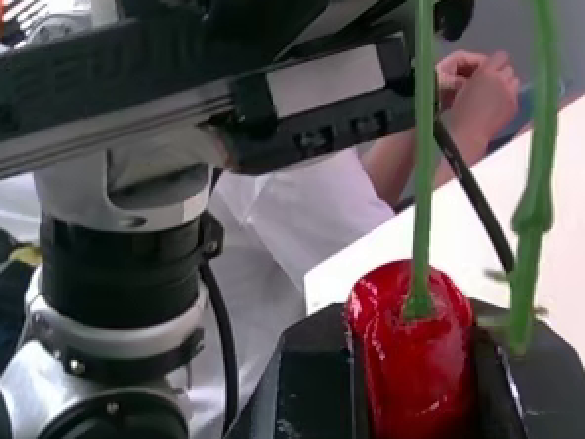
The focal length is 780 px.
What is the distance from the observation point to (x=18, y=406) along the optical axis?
294 millimetres

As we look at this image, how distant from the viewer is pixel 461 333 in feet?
0.256

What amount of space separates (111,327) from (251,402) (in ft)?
0.700

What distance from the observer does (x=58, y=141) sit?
11.8 cm

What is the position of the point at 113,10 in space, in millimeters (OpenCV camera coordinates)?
(-32, -37, 142)

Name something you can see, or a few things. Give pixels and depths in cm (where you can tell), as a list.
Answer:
- green stem (548,86)
- single cherry (419,392): 7.4 cm

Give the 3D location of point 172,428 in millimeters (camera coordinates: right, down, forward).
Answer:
(-46, 80, 295)

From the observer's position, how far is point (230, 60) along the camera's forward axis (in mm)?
118

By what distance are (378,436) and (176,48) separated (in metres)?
0.068

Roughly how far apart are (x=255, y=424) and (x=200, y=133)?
6.8 centimetres

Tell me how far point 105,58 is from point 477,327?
6.9 cm

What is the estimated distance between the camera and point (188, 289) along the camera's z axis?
285 mm

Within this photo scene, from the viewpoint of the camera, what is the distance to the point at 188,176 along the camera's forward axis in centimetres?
26.2

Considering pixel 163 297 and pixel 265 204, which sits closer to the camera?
pixel 163 297

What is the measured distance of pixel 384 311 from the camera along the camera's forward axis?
0.260ft

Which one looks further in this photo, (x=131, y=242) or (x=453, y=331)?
(x=131, y=242)

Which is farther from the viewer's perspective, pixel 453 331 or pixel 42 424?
pixel 42 424

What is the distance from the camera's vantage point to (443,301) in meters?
0.080
